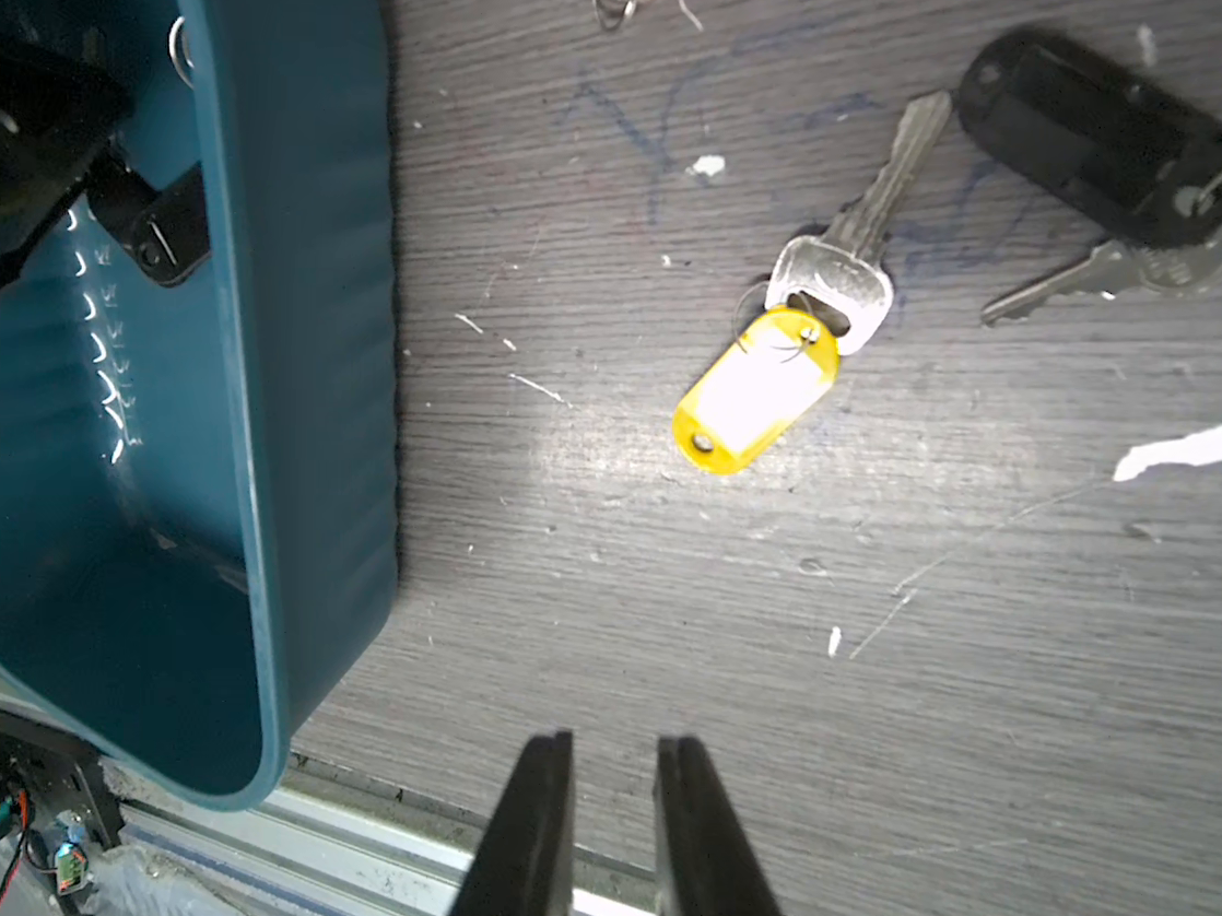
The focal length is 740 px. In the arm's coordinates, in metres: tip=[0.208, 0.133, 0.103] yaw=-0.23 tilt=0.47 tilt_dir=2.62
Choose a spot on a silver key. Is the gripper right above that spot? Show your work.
Silver key: at (830, 267)
Going straight down, the gripper lands at: (812, 453)
Gap right in the image ≈ 0.001 m
Gap up in the image ≈ 0.043 m
Image right, in the arm's axes = (cos(yaw), sin(yaw)) = (cos(-0.23), sin(-0.23)) = (0.974, -0.228)
Image up, in the arm's axes = (-sin(yaw), cos(yaw)) = (0.228, 0.974)
Move = gap right · image right + gap up · image up = 0.001 · (0.974, -0.228) + 0.043 · (0.228, 0.974) = (0.011, 0.042) m
Target = tip + move = (0.208, 0.133) + (0.011, 0.042) = (0.219, 0.175) m
Length of the move = √(0.011² + 0.042²) = 0.043 m
Lined up (within 0.02 m)? 0.043 ≥ 0.02, so no
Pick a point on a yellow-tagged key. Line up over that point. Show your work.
Yellow-tagged key: at (771, 376)
Going straight down, the gripper lands at: (812, 453)
Gap right in the image ≈ -0.010 m
Gap up in the image ≈ 0.019 m
Image right, in the arm's axes = (cos(yaw), sin(yaw)) = (cos(-0.23), sin(-0.23)) = (0.974, -0.228)
Image up, in the arm's axes = (-sin(yaw), cos(yaw)) = (0.228, 0.974)
Move = gap right · image right + gap up · image up = -0.010 · (0.974, -0.228) + 0.019 · (0.228, 0.974) = (-0.005, 0.021) m
Target = tip + move = (0.208, 0.133) + (-0.005, 0.021) = (0.203, 0.154) m
Length of the move = √((-0.005)² + 0.021²) = 0.022 m
Lined up already (within 0.02 m)? 0.022 ≥ 0.02, so no
